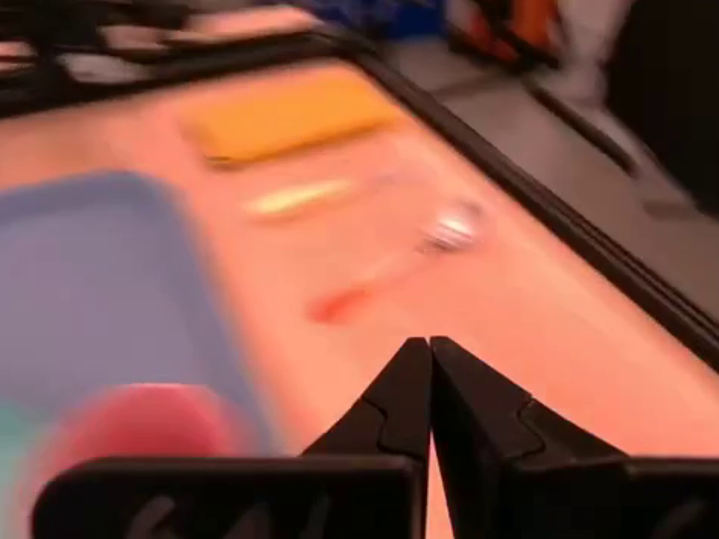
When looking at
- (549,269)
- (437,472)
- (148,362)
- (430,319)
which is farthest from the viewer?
(549,269)

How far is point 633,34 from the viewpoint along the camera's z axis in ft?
6.663

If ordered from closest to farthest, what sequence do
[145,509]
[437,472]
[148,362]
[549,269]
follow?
[145,509] < [437,472] < [148,362] < [549,269]

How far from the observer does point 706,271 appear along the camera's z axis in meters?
1.749

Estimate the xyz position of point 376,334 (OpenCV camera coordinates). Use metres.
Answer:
(0.013, 0.051, 0.387)

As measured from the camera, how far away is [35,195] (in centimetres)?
44.8

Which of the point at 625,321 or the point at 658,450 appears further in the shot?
the point at 625,321

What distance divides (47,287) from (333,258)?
0.227 m

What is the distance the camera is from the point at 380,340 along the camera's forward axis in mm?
384

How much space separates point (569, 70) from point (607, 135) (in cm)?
60.4

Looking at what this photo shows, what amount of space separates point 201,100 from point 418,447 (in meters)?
0.608

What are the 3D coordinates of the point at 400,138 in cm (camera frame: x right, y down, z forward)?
(4.9, -15.4, 57.7)

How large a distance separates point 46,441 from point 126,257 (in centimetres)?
15.8

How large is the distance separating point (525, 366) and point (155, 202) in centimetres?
35.5

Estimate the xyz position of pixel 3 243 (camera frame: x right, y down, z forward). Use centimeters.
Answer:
(-29.3, -2.1, 41.2)

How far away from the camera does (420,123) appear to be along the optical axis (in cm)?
60.4

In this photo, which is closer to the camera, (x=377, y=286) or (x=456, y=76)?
(x=377, y=286)

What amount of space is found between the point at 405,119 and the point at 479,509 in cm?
58.4

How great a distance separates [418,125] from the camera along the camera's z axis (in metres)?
0.601

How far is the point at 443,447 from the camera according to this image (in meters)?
0.089

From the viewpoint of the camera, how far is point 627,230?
185.4 centimetres

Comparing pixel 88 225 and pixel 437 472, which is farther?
pixel 88 225

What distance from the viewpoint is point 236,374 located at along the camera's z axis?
35.2 centimetres
